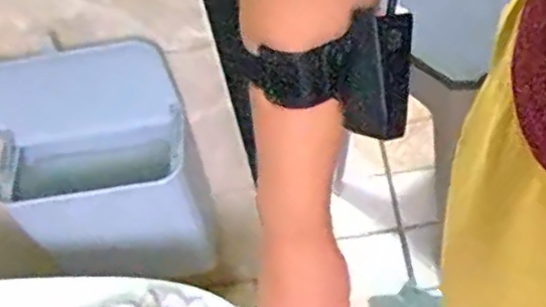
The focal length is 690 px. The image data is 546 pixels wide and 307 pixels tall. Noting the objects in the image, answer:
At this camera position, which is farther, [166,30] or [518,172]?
[166,30]

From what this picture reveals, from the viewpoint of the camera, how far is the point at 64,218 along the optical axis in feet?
3.249

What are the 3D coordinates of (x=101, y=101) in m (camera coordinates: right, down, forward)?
(-0.230, -0.069, 0.969)

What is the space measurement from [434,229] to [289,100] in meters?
1.000

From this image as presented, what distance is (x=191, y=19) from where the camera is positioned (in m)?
0.953

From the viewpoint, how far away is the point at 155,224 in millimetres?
1092

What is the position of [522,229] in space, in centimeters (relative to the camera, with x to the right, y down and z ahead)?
(15.6, 4.8, 41.6)

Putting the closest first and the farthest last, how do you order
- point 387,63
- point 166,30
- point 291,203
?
point 387,63, point 291,203, point 166,30

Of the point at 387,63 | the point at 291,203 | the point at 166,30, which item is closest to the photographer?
the point at 387,63

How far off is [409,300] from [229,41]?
0.651 metres

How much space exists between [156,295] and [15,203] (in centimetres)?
23.9

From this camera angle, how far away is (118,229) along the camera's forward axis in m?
1.065

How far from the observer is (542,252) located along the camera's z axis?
0.410 m

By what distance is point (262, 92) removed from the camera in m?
0.418

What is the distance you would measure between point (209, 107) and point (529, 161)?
2.215ft

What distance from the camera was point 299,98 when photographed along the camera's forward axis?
1.360 ft

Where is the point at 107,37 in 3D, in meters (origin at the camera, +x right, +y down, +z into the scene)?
(-0.215, -0.150, 0.944)

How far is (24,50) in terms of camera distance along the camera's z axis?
0.934 metres

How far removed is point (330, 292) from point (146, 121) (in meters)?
0.585

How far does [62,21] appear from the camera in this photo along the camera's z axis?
92.5cm

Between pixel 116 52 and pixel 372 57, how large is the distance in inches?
24.15

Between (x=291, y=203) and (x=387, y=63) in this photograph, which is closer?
(x=387, y=63)

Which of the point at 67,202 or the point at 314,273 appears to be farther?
the point at 67,202
